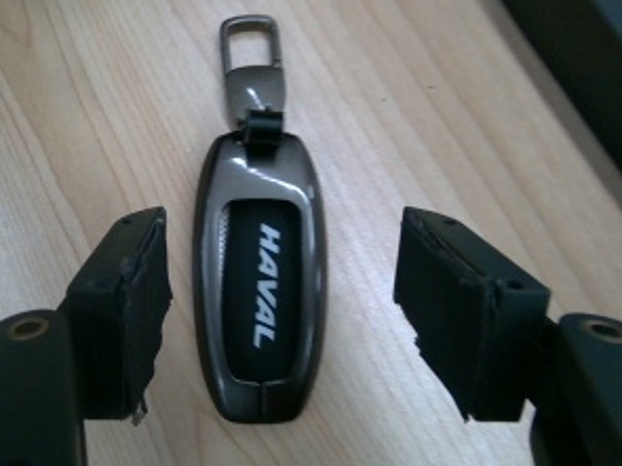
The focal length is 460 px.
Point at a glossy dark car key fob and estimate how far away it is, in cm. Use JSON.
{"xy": [258, 209], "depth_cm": 14.2}
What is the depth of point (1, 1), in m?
0.171
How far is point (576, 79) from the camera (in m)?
0.159
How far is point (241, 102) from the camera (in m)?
0.157
